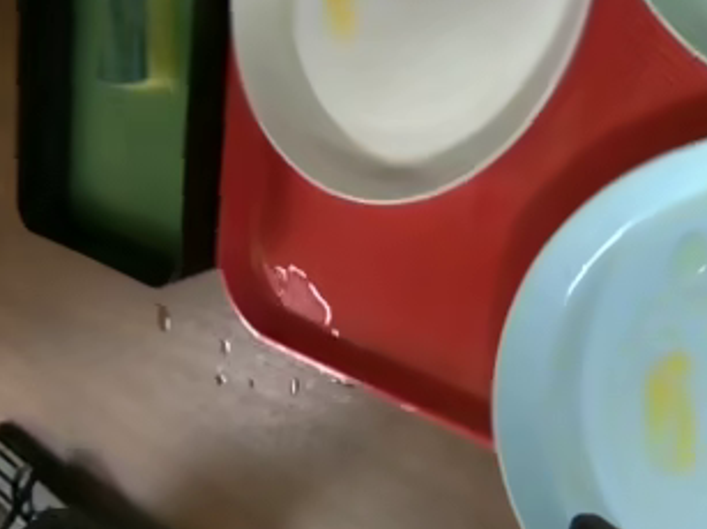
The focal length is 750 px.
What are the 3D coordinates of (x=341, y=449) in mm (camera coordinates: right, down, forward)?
(-7, 97, 392)

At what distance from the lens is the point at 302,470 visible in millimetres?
413

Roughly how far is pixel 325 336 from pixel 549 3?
0.190 m

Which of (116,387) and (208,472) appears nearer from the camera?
(208,472)

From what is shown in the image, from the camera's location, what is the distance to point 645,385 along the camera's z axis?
0.276 meters

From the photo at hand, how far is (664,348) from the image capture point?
0.272 meters

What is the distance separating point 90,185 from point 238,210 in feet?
0.558

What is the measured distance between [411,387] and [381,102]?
133 mm

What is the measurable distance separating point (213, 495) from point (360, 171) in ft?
0.798

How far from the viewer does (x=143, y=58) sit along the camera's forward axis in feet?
1.411

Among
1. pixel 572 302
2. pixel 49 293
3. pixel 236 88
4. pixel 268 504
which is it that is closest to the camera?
pixel 572 302

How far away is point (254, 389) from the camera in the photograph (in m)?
0.433

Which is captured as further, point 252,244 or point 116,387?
point 116,387

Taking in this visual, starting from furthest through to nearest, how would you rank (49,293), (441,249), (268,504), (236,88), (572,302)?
(49,293), (268,504), (236,88), (441,249), (572,302)

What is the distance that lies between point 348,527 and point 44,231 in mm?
295

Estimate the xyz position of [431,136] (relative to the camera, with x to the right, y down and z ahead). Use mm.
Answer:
(34, -56, 332)

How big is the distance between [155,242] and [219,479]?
0.510ft

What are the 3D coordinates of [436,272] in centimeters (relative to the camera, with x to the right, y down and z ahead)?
(3.7, 0.4, 33.9)

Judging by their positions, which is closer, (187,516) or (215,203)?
(215,203)

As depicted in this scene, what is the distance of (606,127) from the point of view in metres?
0.282

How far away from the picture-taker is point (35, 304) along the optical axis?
1.968ft

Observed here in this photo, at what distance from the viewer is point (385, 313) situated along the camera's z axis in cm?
36.1

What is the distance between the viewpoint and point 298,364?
40.7 cm
